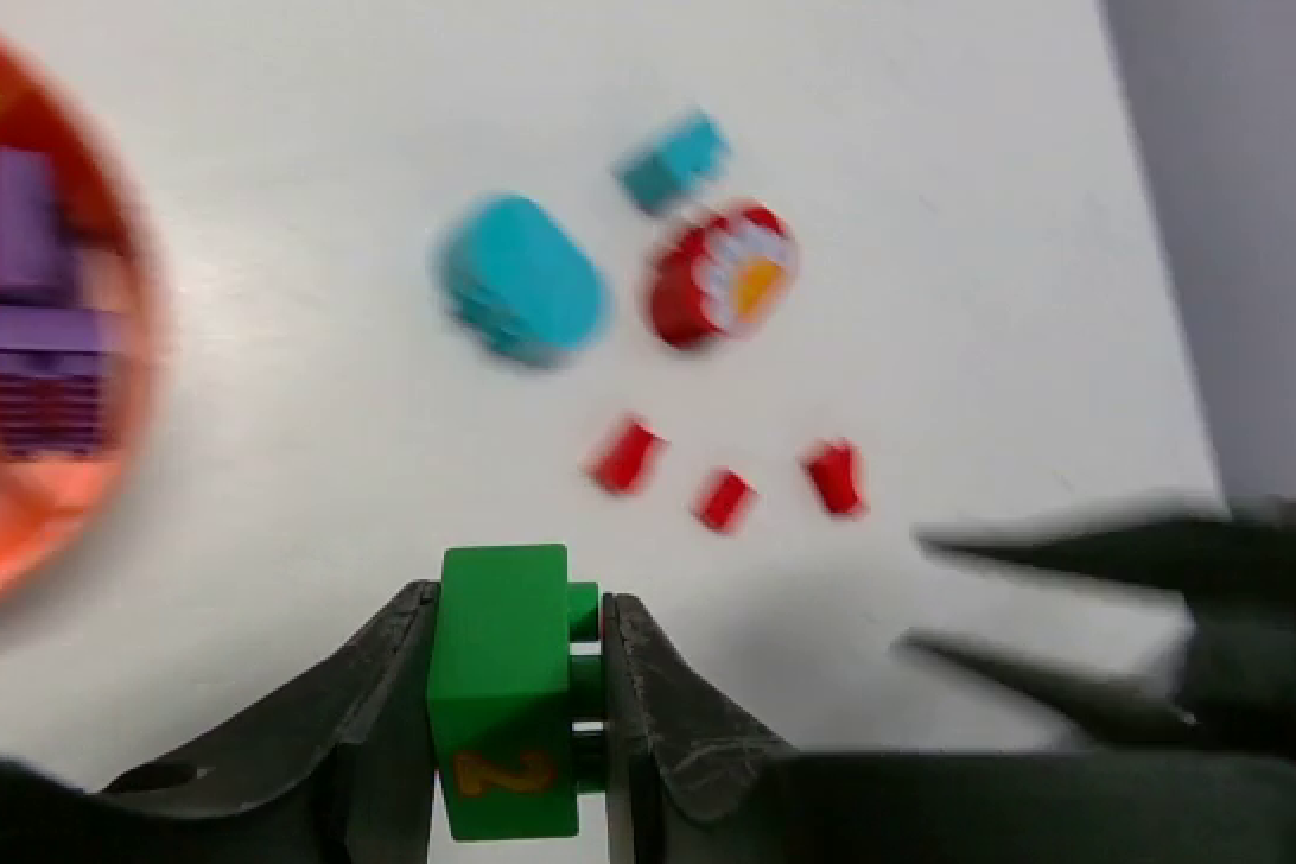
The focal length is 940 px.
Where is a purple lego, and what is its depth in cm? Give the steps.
Location: (15, 255)
Endpoints: (7, 149), (15, 303)
Apparent size = sqrt((15 - 7)**2 + (303 - 149)**2) = 154 px
Actual size ~ 3.5 cm
Distance = focal length * actual size / apparent size = 940 * 3.5 / 154 = 21.4 cm
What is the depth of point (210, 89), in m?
0.316
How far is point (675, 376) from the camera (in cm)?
40.3
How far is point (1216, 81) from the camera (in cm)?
56.1
